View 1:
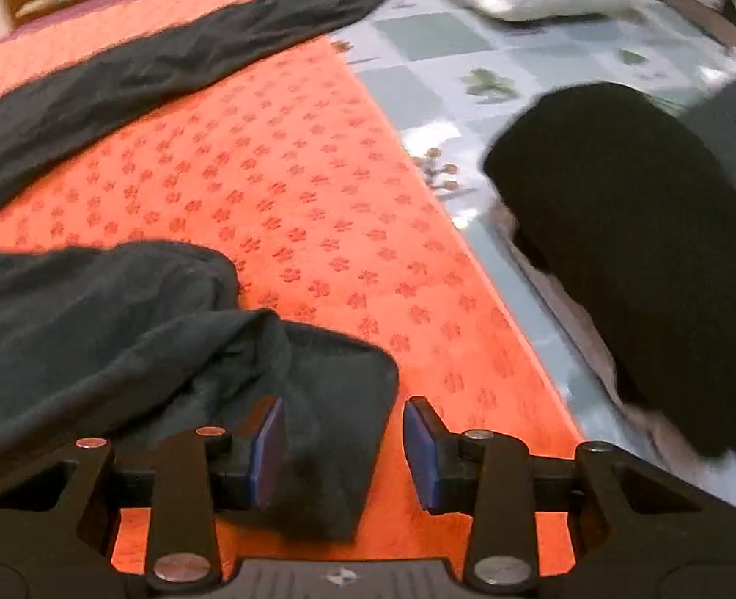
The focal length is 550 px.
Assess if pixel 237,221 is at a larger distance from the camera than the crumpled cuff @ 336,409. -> Yes.
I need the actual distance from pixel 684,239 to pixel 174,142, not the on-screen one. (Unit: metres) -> 0.353 metres.
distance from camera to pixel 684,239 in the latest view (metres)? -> 0.223 metres.
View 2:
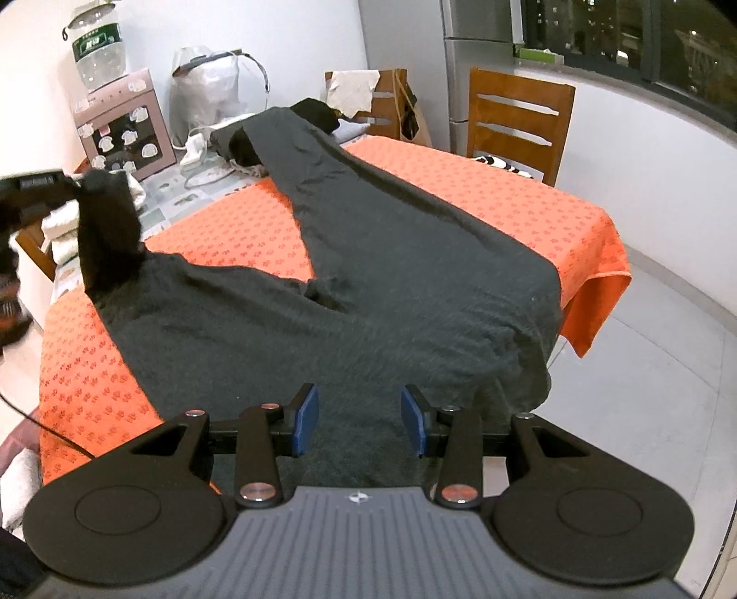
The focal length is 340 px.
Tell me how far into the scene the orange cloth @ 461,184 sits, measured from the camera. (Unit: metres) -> 0.500 metres.
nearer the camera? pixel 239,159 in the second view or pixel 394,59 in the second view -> Pixel 239,159 in the second view.
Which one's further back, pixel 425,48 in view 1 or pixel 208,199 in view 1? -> Pixel 425,48 in view 1.
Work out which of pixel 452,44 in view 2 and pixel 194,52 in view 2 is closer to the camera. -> Pixel 194,52 in view 2.
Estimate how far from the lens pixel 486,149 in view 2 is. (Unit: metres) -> 1.131 metres.
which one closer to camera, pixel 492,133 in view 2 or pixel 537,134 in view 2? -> Pixel 537,134 in view 2.
